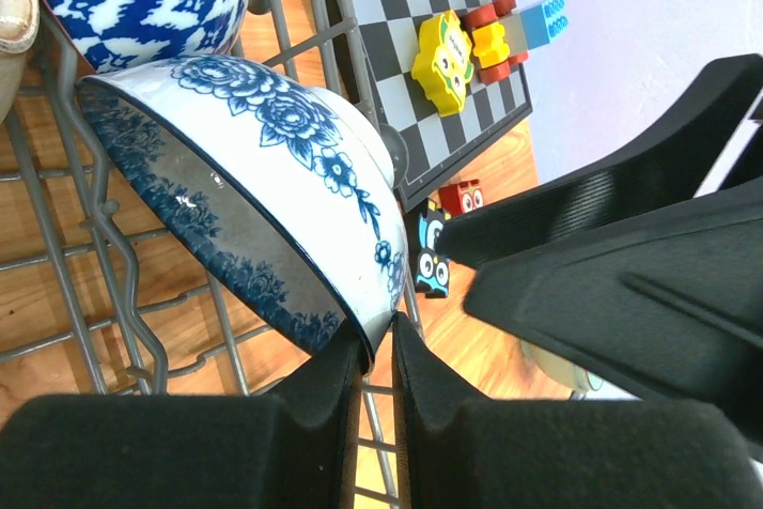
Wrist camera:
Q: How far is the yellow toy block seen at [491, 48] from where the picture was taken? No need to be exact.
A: 39 centimetres
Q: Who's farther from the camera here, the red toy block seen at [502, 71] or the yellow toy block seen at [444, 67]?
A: The red toy block
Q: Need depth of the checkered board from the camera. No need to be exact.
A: 36 centimetres
